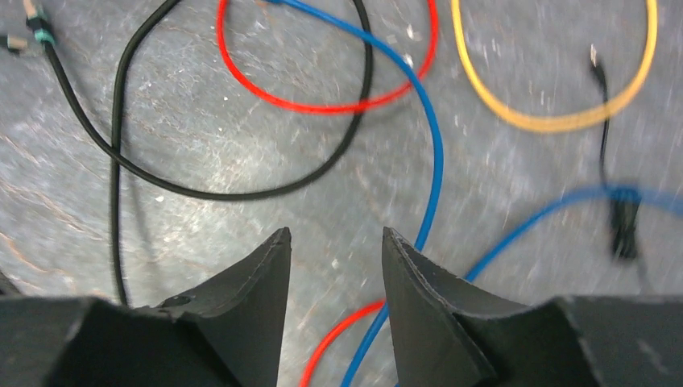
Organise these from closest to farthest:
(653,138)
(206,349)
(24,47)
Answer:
1. (206,349)
2. (24,47)
3. (653,138)

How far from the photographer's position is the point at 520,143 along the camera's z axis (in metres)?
0.289

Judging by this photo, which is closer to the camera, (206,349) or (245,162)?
(206,349)

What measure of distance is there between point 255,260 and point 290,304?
0.183 metres

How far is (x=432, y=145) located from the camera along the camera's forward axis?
0.942 feet

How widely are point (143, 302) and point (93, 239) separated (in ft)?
0.213

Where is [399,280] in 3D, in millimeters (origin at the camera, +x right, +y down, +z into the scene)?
(17, 24, 98)

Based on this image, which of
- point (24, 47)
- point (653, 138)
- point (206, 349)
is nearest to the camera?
point (206, 349)

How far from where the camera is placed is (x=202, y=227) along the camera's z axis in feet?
0.907

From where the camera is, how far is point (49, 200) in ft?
0.902

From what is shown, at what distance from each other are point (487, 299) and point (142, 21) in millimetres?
337

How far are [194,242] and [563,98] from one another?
1.078 feet

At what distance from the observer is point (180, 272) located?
27.3cm

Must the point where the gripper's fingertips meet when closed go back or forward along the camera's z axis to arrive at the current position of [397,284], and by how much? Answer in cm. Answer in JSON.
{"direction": "back", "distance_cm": 4.7}

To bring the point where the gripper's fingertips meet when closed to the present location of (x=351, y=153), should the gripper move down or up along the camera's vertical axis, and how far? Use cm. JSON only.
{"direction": "up", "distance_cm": 5.1}

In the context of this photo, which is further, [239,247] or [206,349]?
[239,247]

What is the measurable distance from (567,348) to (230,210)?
0.882 feet

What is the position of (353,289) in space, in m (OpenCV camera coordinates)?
(0.011, 0.074, 0.276)

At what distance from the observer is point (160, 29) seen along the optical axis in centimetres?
28.9

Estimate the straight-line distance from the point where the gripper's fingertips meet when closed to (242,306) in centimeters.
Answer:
8.0

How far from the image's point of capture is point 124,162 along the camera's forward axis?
0.262 meters

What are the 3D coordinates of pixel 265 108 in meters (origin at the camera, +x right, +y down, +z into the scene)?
(-0.061, -0.071, 0.286)

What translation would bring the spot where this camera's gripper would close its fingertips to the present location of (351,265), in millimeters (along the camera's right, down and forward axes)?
(10, 39, 128)

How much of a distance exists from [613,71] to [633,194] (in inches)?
4.22

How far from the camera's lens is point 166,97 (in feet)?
0.934

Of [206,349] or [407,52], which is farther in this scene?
[407,52]

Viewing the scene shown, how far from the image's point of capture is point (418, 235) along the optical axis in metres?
0.279
